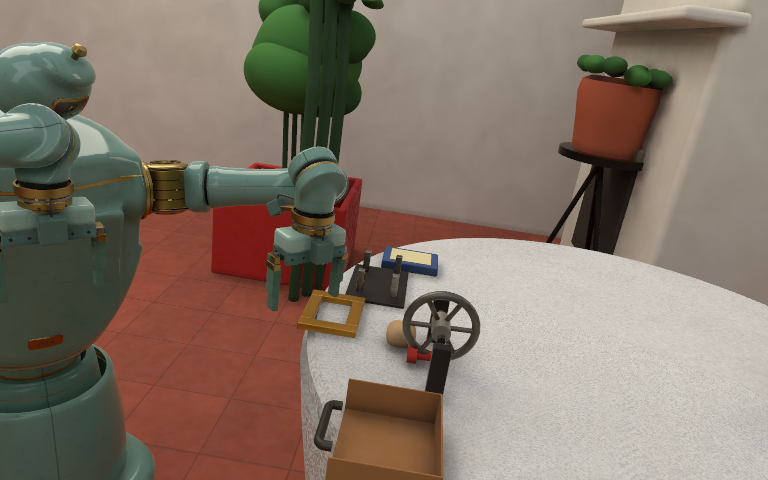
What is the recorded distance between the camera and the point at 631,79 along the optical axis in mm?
2495

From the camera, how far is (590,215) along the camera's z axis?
9.926 ft

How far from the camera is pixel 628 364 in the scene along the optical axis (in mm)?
1175

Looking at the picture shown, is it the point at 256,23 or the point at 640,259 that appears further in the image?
the point at 256,23

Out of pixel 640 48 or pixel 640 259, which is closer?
pixel 640 259

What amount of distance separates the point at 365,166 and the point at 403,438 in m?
3.71

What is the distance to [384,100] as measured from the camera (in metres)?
4.27

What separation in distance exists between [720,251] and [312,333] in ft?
6.69

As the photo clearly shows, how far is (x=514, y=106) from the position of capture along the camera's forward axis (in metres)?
4.19

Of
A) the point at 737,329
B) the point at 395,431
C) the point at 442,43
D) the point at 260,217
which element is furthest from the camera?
the point at 442,43

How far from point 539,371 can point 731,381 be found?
0.43m

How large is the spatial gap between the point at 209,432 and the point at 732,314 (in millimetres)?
1658

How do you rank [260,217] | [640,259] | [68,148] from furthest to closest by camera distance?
1. [260,217]
2. [640,259]
3. [68,148]

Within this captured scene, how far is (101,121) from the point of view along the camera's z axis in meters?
4.53

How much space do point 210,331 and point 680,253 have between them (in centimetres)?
209.8

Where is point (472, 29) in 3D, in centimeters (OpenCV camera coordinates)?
(64.2, -152.7, 404.0)

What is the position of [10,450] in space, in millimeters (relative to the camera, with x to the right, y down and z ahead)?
(-762, 430, 1137)

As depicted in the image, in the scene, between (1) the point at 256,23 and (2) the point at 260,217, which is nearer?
(2) the point at 260,217

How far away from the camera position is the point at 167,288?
9.270ft

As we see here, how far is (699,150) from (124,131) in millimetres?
4124

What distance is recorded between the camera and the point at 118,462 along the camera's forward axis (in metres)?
1.34

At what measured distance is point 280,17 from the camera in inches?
106.22

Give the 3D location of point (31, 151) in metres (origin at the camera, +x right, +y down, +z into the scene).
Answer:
(-0.436, -0.109, 0.688)
